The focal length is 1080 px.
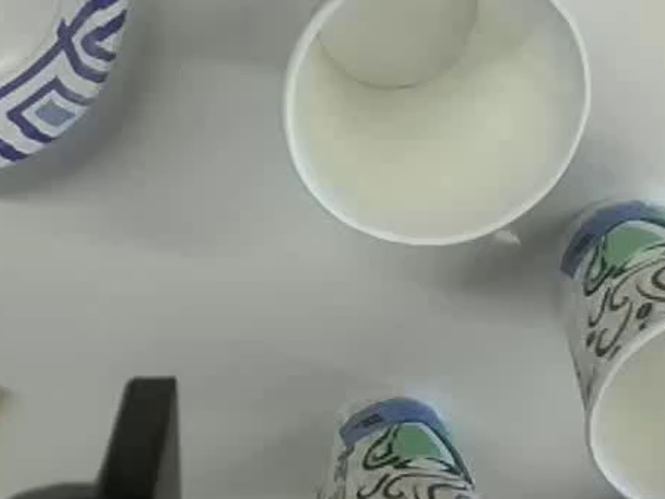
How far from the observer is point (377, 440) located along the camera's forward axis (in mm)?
451

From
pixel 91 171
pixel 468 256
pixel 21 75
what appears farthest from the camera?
pixel 468 256

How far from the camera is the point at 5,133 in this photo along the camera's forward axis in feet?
1.280

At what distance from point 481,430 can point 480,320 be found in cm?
5.9

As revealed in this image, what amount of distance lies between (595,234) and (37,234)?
0.745ft

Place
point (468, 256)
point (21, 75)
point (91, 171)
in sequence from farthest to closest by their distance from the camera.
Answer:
point (468, 256), point (91, 171), point (21, 75)

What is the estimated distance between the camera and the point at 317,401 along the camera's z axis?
492 mm

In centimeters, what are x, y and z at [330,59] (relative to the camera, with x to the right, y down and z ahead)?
(-0.1, -7.1, 40.9)

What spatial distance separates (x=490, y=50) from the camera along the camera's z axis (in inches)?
15.21

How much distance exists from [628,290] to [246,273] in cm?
16.0

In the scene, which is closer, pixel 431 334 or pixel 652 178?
pixel 652 178

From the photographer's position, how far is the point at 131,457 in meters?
0.130

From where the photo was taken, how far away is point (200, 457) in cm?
50.2

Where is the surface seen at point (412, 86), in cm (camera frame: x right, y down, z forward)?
(3.0, -6.3, 41.8)

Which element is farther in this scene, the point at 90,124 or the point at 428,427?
the point at 428,427

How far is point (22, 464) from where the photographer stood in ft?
1.633

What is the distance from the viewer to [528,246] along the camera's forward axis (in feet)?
1.522

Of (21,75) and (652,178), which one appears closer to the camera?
(21,75)

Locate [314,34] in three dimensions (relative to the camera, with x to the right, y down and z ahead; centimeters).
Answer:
(-0.5, -5.9, 29.9)

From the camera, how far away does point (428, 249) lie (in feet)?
1.514

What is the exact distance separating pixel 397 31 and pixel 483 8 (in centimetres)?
3.2

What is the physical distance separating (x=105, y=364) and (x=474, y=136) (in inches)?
8.06

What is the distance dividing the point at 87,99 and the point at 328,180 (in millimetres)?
104
